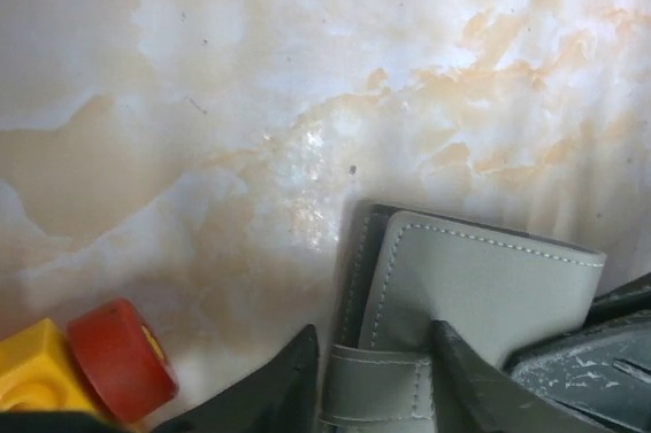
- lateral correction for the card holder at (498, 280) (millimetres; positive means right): 37
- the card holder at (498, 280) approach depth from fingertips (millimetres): 13
